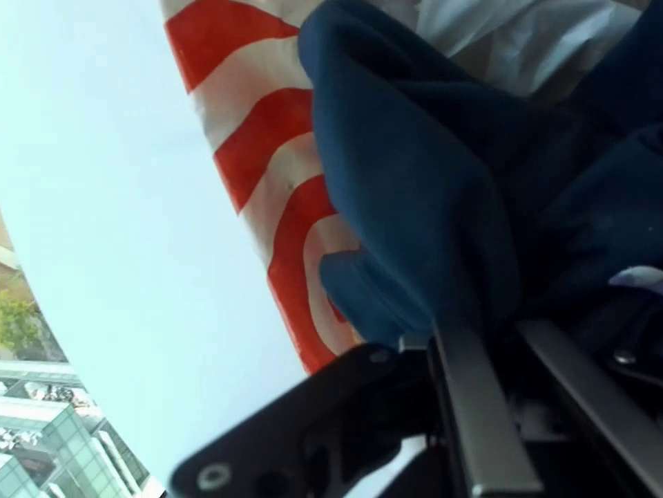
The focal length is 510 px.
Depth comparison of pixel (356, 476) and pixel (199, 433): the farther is pixel (199, 433).
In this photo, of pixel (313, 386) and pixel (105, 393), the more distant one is pixel (105, 393).
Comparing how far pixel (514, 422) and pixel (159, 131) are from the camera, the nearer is pixel (514, 422).
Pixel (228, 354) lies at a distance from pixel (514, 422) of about 35.8 centimeters.
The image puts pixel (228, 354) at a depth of 42.1 centimeters.
